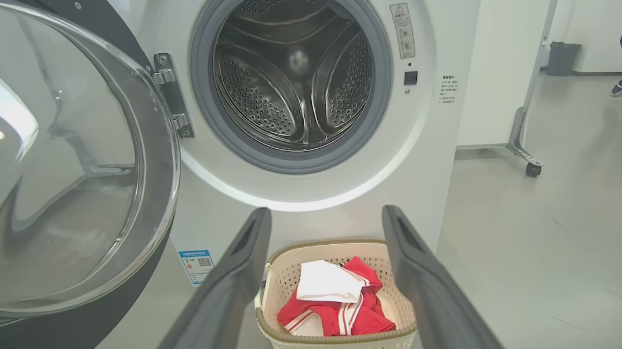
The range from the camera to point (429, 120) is 507 millimeters.
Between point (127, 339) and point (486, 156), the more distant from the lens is point (486, 156).
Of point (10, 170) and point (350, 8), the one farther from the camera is point (350, 8).
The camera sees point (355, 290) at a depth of 526 millimeters.
